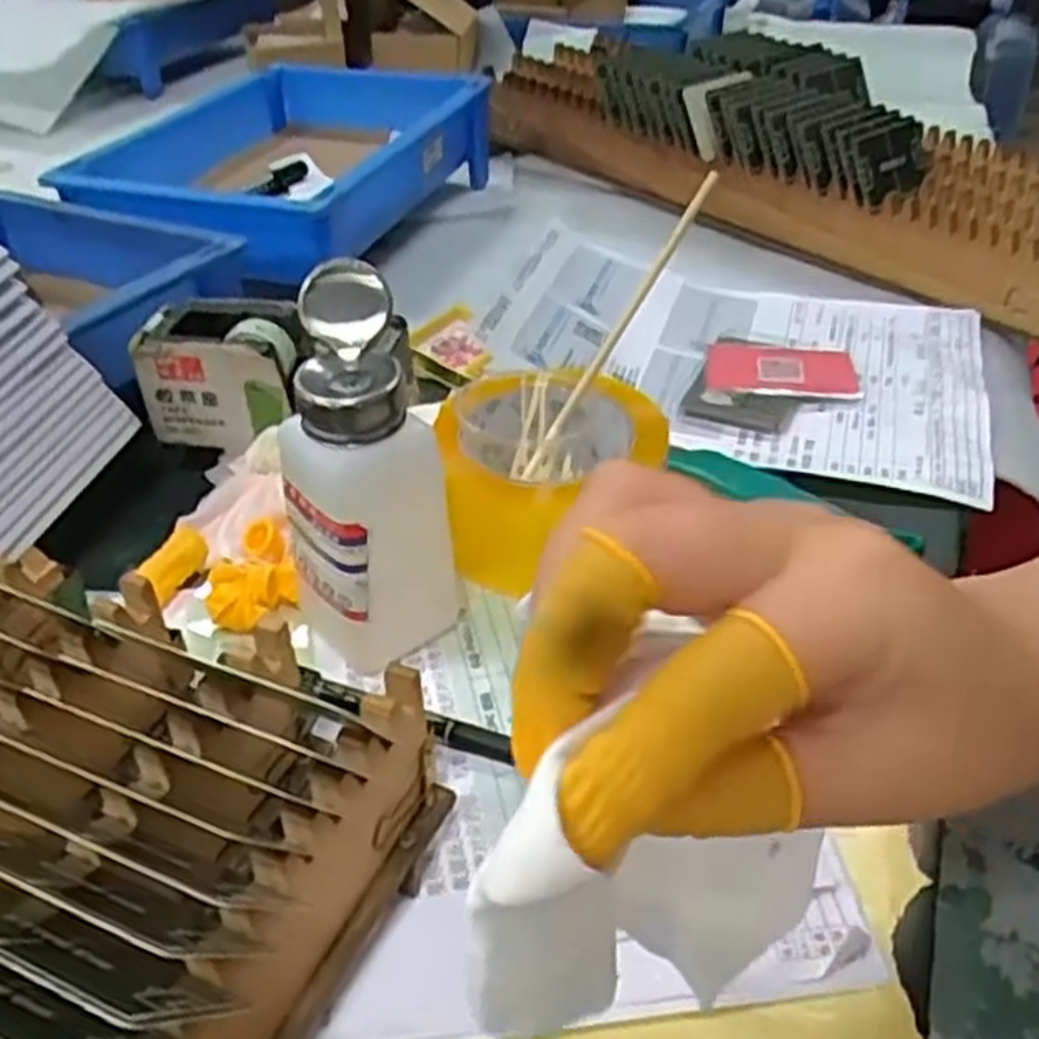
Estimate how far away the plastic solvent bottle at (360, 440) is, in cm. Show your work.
Edge pixels: (323, 262), (389, 666)
True size ~ 16.1 cm
Size in pixels = sqrt((389 - 323)**2 + (666 - 262)**2) = 409 px
Focal length ~ 1000 px
Depth = focal length * true size / size in pixels = 1000 * 16.1 / 409 = 39.4 cm
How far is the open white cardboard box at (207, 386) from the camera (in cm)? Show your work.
Edge pixels: (129, 352), (306, 352)
True size ~ 9.3 cm
Size in pixels = 306 - 129 = 177 px
Depth = focal length * true size / size in pixels = 1000 * 9.3 / 177 = 52.5 cm
